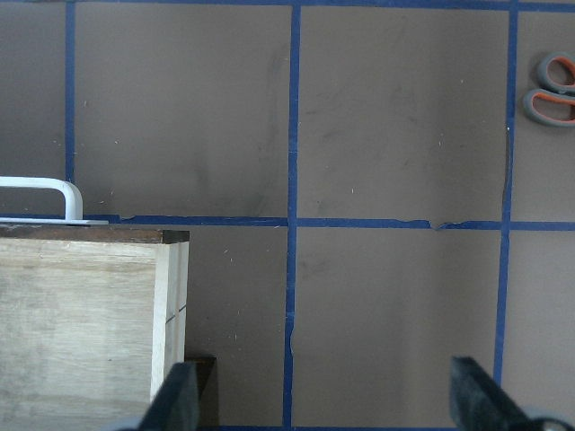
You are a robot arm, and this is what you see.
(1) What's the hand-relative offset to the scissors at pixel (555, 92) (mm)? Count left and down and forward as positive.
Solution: -275, -162, 312
